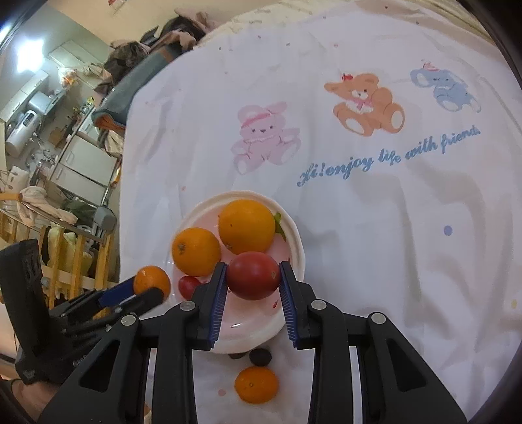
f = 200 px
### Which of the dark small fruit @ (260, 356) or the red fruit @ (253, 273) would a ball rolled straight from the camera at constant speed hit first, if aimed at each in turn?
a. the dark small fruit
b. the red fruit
b

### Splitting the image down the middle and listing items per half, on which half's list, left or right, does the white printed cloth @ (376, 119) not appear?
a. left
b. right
a

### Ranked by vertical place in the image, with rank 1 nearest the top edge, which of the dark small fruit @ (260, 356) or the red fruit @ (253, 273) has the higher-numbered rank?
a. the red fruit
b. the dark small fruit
b

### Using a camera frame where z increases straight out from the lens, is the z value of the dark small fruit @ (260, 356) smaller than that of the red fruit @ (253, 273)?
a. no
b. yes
a

